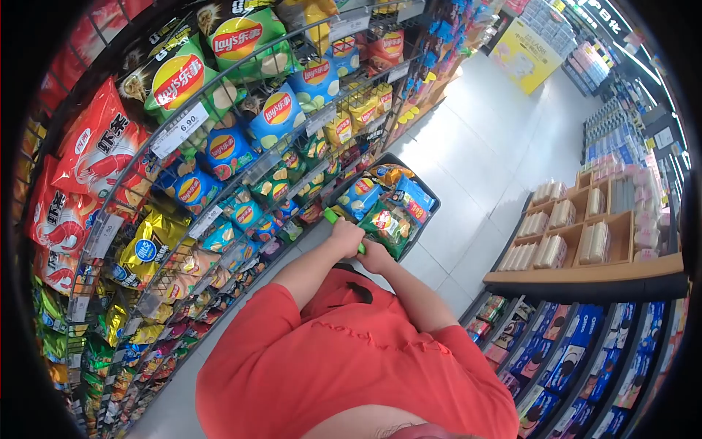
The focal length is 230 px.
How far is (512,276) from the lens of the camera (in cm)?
119.8

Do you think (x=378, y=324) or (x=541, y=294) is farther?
(x=541, y=294)

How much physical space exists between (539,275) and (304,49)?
1545mm

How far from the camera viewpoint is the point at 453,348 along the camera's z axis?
12.23 inches

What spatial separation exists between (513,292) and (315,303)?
1.334 meters

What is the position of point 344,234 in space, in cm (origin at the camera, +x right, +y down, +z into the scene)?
(-3.0, 2.8, 57.3)

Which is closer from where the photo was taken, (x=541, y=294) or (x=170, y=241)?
(x=170, y=241)

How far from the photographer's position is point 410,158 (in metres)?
1.653

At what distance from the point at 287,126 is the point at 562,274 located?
5.180 ft

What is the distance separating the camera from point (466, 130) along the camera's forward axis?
67.22 inches

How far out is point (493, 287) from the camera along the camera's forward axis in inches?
53.53

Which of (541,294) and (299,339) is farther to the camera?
(541,294)

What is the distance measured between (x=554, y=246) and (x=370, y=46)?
1.429 meters

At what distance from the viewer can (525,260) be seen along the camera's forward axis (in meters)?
1.185

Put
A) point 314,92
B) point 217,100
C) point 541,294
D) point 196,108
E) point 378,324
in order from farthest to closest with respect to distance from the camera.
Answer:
point 541,294 > point 314,92 > point 378,324 > point 217,100 > point 196,108

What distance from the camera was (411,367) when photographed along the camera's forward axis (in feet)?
0.777

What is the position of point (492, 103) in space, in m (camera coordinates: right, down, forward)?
(1.369, -1.209, 1.721)

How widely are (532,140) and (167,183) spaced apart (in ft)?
9.481

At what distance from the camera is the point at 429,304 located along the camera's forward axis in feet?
1.458

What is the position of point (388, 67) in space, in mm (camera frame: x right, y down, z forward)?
(104, -505, 592)

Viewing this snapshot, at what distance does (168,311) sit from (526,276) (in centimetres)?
187.3

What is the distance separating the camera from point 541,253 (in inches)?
41.39

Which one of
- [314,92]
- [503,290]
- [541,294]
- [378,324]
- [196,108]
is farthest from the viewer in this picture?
[503,290]
